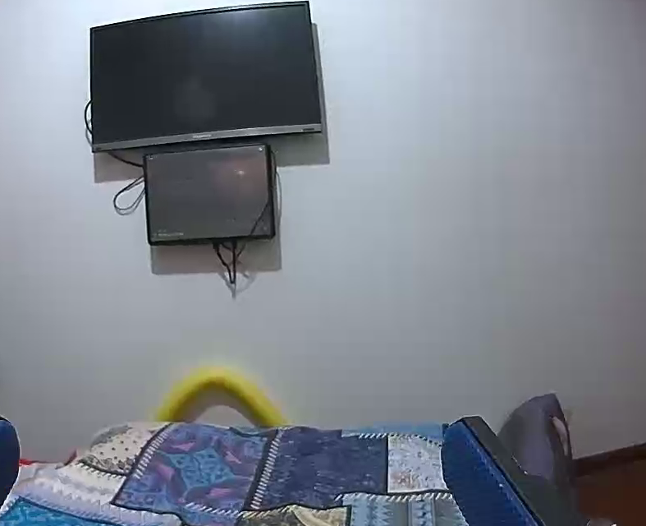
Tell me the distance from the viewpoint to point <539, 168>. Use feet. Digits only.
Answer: 5.3
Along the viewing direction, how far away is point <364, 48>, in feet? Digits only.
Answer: 5.1
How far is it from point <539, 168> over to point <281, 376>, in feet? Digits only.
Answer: 3.7
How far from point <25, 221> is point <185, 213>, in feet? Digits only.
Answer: 1.9
